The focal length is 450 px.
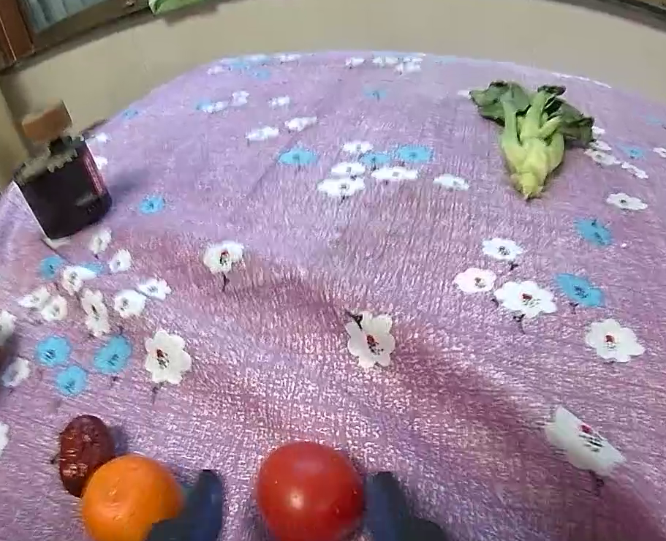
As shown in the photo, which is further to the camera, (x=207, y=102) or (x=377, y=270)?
(x=207, y=102)

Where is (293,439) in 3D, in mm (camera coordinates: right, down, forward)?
(-13, 56, 141)

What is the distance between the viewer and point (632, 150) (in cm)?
30.2

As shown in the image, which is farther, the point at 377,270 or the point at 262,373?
the point at 377,270

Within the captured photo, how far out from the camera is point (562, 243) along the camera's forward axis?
8.36 inches

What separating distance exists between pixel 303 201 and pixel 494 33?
3.276ft

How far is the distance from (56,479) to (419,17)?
1189mm

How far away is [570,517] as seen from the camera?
0.107 meters

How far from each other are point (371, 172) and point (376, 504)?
218 millimetres

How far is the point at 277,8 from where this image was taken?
1.103 metres

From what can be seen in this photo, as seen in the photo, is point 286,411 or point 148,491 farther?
point 286,411

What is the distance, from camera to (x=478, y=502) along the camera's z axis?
11.7 cm

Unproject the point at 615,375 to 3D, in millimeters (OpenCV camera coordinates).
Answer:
(112, 34, 149)

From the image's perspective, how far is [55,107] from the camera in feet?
0.816

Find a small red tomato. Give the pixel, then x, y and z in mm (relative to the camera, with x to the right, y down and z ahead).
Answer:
(311,496), at (-5, 57, 105)

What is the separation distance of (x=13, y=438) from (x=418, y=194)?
246mm

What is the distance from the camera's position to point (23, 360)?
18.9cm

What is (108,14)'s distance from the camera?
4.356 feet
